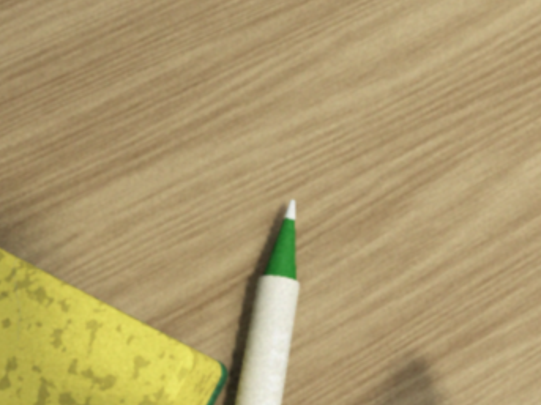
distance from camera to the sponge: 0.13 metres
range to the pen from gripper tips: 0.04 metres
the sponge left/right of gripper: left
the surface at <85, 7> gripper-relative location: 0.08 metres left, then 0.07 metres up, then 0.12 metres forward
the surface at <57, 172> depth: 0.18 metres
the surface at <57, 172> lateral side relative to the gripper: left
